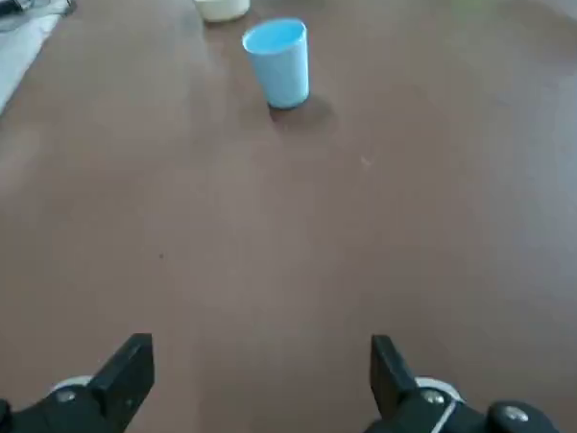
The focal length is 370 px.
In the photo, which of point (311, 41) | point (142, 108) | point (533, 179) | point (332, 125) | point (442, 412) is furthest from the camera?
point (311, 41)

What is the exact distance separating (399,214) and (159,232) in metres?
0.233

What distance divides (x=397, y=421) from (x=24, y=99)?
76.7 cm

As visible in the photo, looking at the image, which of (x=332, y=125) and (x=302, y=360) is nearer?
(x=302, y=360)

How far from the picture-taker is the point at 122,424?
0.373 ft

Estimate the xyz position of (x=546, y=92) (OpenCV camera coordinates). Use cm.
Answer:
(29.1, -14.0, 42.1)

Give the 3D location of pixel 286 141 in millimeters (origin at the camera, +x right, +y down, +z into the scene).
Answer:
(-2, -87, 435)

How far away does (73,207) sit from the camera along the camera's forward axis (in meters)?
0.418

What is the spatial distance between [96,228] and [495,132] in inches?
17.05

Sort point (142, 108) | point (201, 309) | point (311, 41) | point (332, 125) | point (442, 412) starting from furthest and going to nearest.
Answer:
point (311, 41) → point (142, 108) → point (332, 125) → point (201, 309) → point (442, 412)

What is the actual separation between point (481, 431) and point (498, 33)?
1.922 feet

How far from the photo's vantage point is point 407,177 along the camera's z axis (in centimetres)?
36.9

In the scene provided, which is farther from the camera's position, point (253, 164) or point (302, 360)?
point (253, 164)

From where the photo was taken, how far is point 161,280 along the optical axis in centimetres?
33.2

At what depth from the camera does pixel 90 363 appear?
0.290m

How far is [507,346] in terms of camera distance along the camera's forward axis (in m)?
0.251

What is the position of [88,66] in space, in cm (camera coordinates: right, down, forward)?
(-36.6, -27.5, 67.4)

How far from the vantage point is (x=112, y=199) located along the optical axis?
41.7 centimetres

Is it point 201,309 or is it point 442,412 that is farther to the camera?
point 201,309

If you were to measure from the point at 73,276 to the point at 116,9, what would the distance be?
78.4 cm

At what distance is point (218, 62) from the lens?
1.966 ft

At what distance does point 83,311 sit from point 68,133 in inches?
12.52

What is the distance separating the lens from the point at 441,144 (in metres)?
0.392
